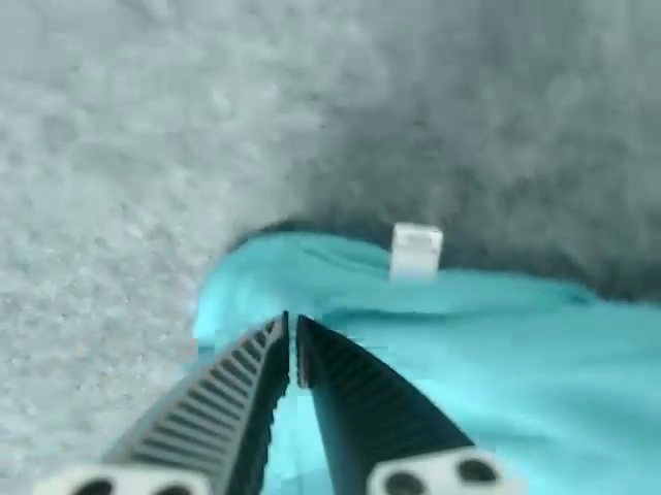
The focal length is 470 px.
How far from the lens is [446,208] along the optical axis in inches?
5.76

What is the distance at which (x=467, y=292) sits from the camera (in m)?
0.145

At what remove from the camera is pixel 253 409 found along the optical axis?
9.2cm

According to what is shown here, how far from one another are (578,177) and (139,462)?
0.137 m

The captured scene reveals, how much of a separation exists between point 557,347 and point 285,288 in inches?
3.39

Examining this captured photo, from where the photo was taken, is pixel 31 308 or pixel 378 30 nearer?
pixel 378 30

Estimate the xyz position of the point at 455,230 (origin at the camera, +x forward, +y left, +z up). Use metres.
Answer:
(0.148, -0.040, 0.006)

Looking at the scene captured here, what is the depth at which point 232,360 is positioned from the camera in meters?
0.107

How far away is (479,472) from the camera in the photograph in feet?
0.246

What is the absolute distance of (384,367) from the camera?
107 millimetres

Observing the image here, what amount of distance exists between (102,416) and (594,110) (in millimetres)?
196

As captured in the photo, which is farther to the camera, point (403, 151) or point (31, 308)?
point (31, 308)

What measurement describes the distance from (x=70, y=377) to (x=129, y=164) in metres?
0.084

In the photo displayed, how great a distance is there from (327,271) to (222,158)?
0.048 metres

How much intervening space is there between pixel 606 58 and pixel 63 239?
0.579ft

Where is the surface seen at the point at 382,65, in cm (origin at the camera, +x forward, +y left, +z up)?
(13.5, -1.5, 5.3)

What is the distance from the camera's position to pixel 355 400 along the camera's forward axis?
96 mm

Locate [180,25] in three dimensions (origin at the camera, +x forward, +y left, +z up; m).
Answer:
(0.135, 0.043, 0.064)

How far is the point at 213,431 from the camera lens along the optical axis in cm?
8.4

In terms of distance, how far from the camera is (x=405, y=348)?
14.7cm
